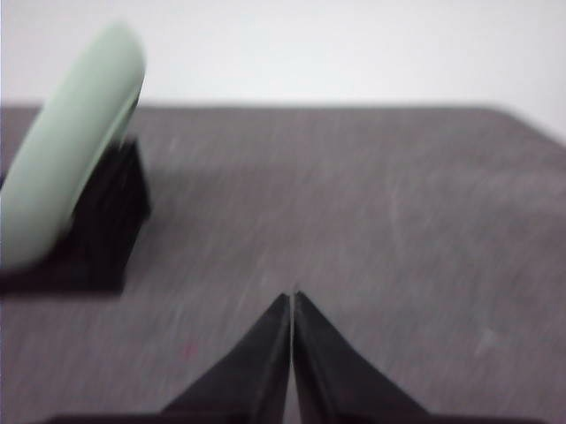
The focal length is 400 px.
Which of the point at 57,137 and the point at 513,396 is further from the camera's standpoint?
the point at 513,396

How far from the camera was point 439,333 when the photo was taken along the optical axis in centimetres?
26.9

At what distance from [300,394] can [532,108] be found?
78.5 cm

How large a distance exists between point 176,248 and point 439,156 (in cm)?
35.3

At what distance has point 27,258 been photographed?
24.1 centimetres

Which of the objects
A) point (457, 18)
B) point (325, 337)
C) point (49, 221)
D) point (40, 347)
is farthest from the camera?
point (457, 18)

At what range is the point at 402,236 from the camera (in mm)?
364

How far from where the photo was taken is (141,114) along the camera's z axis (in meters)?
0.636

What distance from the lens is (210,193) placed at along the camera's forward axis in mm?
425

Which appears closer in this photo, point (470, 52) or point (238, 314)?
point (238, 314)

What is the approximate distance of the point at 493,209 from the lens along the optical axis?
1.330 feet

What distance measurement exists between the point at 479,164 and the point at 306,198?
0.774 feet

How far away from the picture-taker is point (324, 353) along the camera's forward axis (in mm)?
85

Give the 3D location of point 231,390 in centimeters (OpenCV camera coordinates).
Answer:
(-1.1, 3.2, 7.2)

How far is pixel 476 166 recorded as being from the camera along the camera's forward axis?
1.617 feet

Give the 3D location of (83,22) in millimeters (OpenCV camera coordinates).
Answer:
(-322, -293, 624)

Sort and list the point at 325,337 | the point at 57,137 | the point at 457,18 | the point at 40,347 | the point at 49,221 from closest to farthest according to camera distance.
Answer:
the point at 325,337 < the point at 57,137 < the point at 49,221 < the point at 40,347 < the point at 457,18

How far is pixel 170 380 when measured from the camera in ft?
0.768

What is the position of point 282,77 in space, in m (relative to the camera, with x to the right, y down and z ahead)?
(-0.014, -0.226, 0.678)

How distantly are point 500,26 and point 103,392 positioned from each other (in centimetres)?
73.2

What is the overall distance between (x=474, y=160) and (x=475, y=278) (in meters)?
0.242

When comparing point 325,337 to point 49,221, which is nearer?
point 325,337
